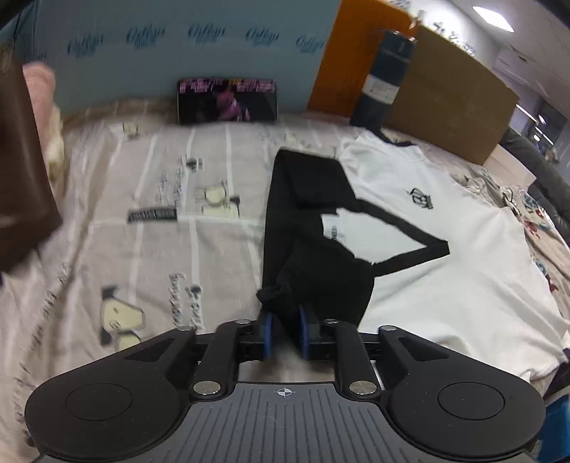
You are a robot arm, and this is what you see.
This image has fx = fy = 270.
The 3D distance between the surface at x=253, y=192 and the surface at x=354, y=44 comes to 403 millimetres.
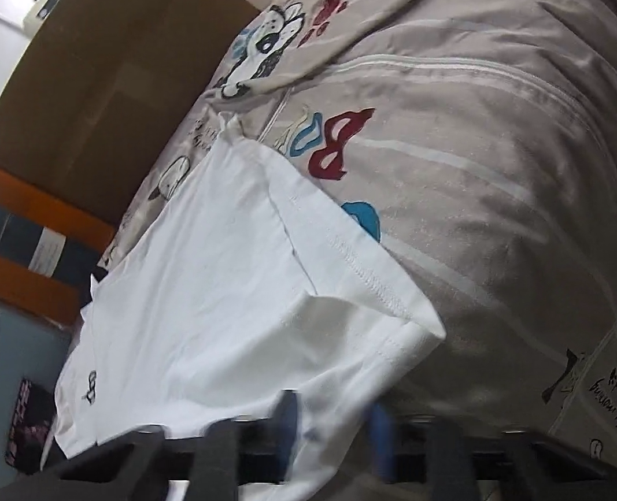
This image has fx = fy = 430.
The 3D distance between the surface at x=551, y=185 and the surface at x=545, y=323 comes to 64 millimetres.
